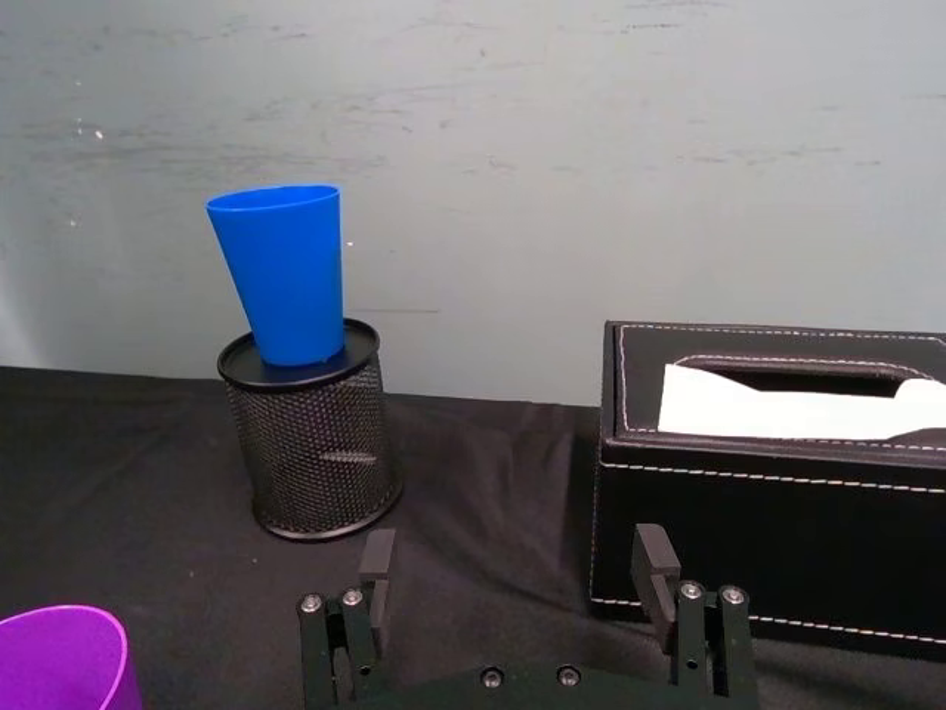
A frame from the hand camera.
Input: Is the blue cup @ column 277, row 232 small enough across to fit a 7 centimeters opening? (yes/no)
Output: Yes
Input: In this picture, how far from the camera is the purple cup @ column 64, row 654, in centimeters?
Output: 18.1 centimeters
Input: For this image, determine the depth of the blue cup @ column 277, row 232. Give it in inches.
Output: 10.1 inches
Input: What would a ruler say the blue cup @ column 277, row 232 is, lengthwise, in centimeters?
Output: 9.3 centimeters
